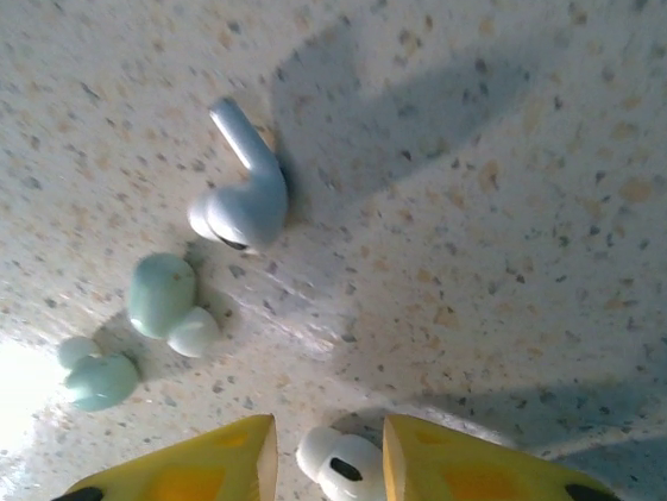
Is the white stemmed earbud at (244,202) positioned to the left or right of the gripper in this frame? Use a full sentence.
To grasp the white stemmed earbud at (244,202), the jaws have to slide left.
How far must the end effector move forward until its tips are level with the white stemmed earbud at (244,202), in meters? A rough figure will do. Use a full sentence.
Ignoring sideways offset, the white stemmed earbud at (244,202) is ahead of the fingertips along the approach axis by 0.02 m.
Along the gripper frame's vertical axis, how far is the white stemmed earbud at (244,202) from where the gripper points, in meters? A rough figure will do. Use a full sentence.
For the arm to point straight at the white stemmed earbud at (244,202), its up/down shift in the tool frame is 0.04 m up.
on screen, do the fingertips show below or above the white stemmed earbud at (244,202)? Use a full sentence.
In the photo, the fingertips are below the white stemmed earbud at (244,202).
